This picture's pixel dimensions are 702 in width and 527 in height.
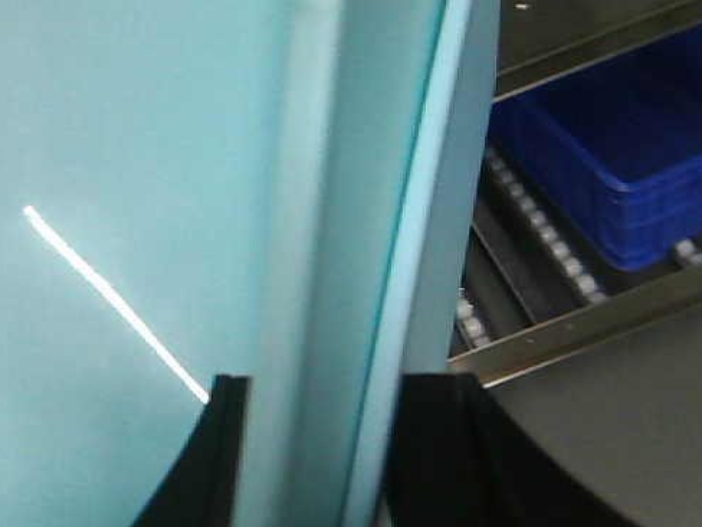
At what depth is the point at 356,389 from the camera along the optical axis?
9.9cm

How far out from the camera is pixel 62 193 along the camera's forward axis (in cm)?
20.4

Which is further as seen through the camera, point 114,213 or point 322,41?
point 114,213

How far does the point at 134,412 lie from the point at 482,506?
0.140 m

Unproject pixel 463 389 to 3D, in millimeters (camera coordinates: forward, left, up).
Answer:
(105, -16, -18)

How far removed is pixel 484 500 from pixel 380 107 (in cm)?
5.4

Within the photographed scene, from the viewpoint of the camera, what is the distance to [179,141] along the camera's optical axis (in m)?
0.190

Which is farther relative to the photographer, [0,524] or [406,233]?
[0,524]

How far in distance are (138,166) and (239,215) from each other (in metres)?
0.034

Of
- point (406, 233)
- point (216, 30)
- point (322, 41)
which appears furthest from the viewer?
point (216, 30)

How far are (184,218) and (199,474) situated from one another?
0.385 ft

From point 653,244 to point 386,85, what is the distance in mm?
904

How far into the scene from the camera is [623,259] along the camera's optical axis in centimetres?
92.9

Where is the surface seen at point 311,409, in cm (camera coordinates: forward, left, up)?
(9.4, 0.5, -1.9)

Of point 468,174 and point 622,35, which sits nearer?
point 468,174

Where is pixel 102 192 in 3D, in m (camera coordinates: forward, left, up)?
(0.199, 0.070, 0.020)

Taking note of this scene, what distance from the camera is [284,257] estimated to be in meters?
0.095

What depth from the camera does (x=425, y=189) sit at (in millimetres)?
109

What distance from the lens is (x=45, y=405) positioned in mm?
209

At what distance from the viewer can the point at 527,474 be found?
0.273 ft

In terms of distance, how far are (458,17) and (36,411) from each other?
0.550 feet

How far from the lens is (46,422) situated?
20.8 cm

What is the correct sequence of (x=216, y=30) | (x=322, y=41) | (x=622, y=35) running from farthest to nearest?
(x=622, y=35)
(x=216, y=30)
(x=322, y=41)
